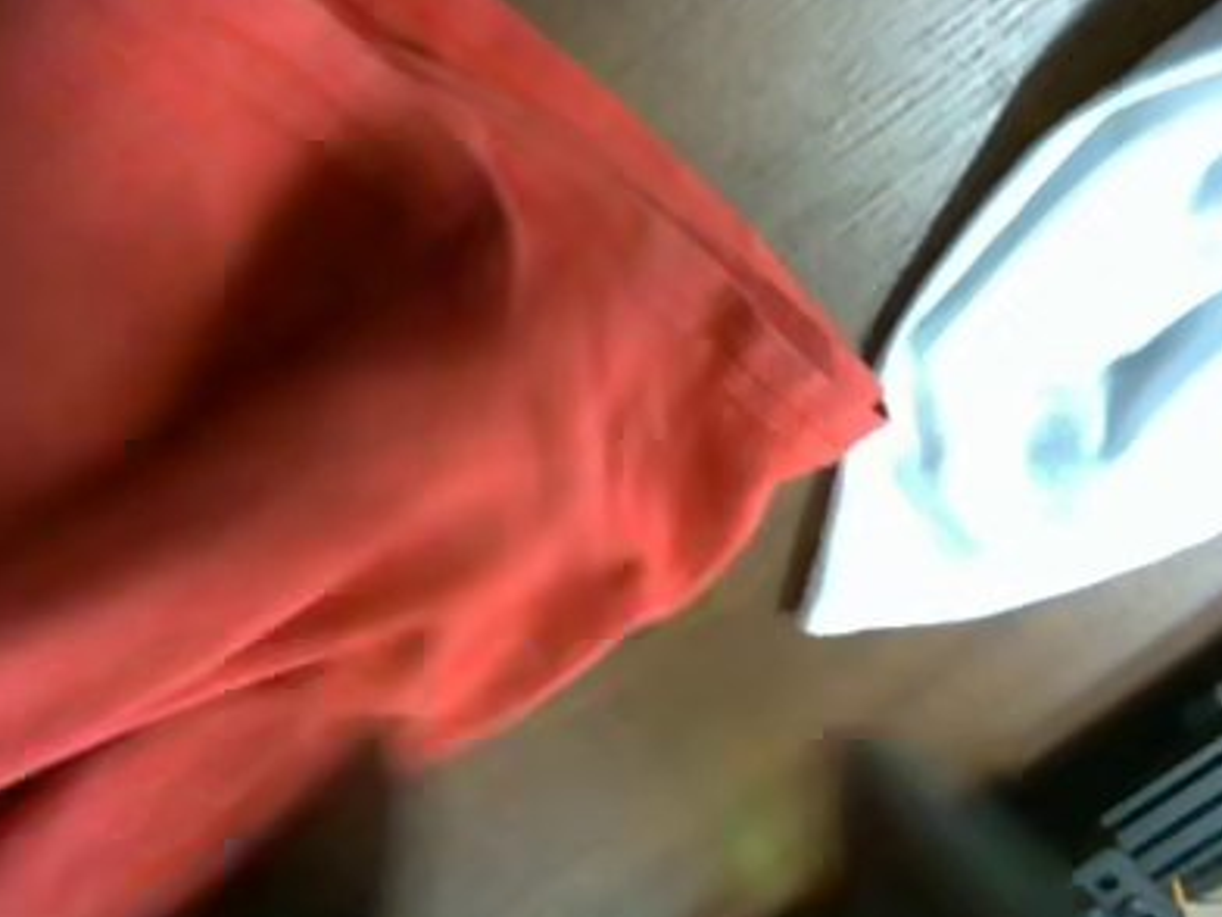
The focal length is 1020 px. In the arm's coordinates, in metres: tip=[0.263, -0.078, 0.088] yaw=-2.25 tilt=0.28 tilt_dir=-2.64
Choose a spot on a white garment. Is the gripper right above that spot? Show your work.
White garment: pixel (1217, 310)
Spot straight below the gripper: (501, 408)
Gap right in the image: about 0.152 m
Gap up in the image: about -0.011 m, after correcting for the viewing angle (in raw pixels, the point is above the landing spot)
Image right, in the arm's axes = (cos(yaw), sin(yaw)) = (cos(-2.25), sin(-2.25)) = (-0.628, -0.778)
Image up, in the arm's axes = (-sin(yaw), cos(yaw)) = (0.778, -0.628)
Move = gap right * image right + gap up * image up = 0.152 * (-0.628, -0.778) + (-0.011) * (0.778, -0.628) = (-0.104, -0.111) m
New position = tip + move = (0.263, -0.078) + (-0.104, -0.111) = (0.159, -0.189) m
Distance to move = sqrt((-0.104)^2 + (-0.111)^2) = 0.152 m
Lined up (within 0.02 m)? 0.152 >= 0.02, so no
